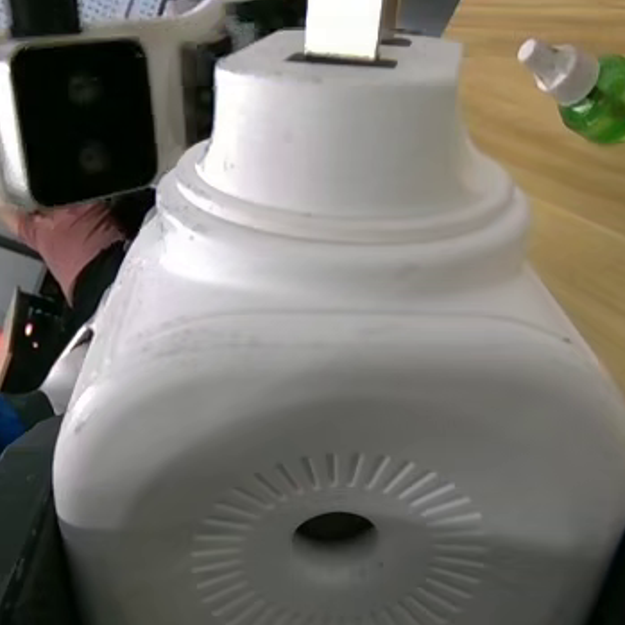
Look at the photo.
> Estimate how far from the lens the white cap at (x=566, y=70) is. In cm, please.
approx. 37.0 cm
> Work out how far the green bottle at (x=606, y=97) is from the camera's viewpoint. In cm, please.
approx. 38.0 cm
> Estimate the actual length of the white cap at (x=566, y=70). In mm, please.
approx. 44 mm
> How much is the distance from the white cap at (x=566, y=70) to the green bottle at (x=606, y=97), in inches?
approx. 1.2 in
